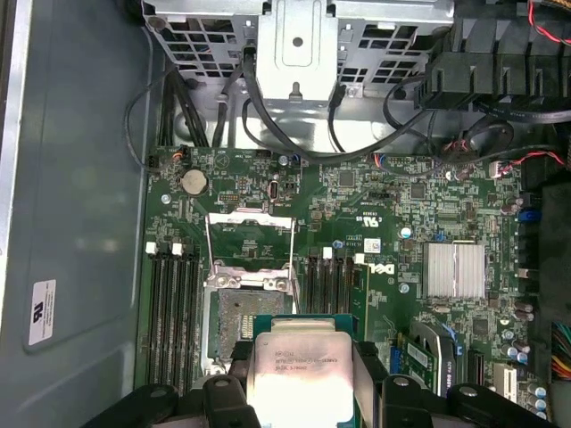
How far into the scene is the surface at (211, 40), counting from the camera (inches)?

9.7

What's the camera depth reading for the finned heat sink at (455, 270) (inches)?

10.7

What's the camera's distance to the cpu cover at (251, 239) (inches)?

11.2

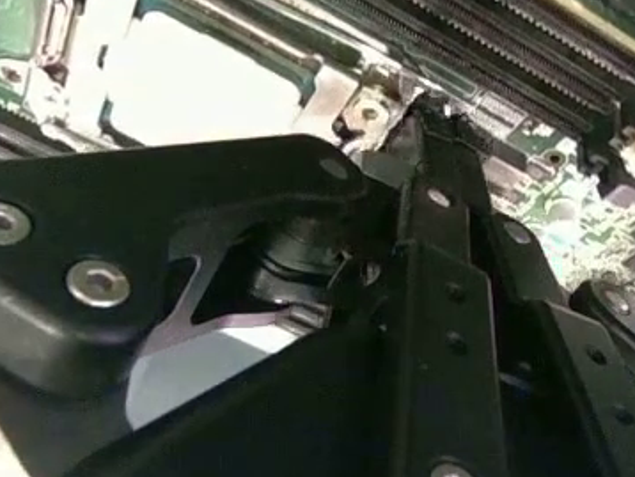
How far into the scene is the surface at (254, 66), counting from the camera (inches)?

6.1

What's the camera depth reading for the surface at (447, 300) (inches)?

3.5

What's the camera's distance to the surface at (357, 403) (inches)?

3.0

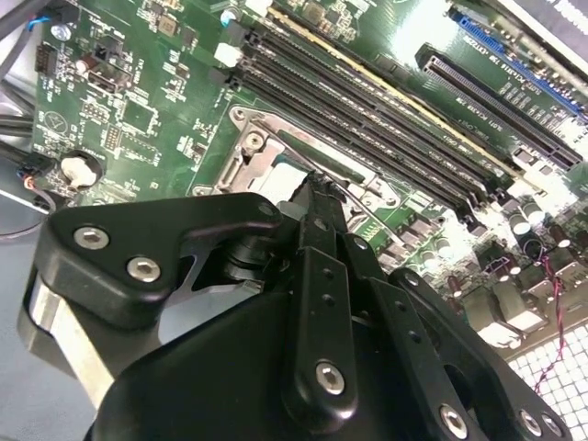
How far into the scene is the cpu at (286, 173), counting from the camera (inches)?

7.5

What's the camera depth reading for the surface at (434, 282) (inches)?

9.4

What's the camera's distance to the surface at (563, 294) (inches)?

8.2

